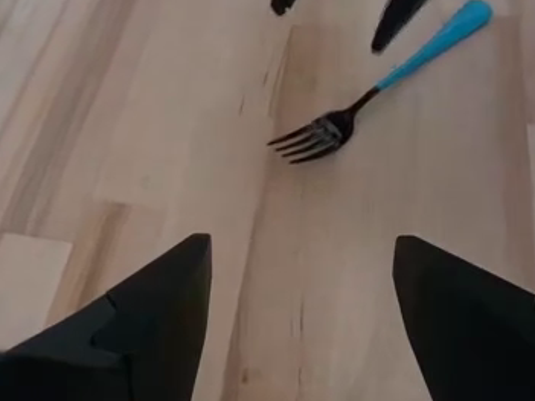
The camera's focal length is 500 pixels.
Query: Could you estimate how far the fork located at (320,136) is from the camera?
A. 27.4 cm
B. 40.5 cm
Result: A.
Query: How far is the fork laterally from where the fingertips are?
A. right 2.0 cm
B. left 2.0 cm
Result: A.
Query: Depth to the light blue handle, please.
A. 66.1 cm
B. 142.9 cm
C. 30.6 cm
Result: C.
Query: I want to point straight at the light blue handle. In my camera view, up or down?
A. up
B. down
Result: A.
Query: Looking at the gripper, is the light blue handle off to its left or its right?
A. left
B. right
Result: B.
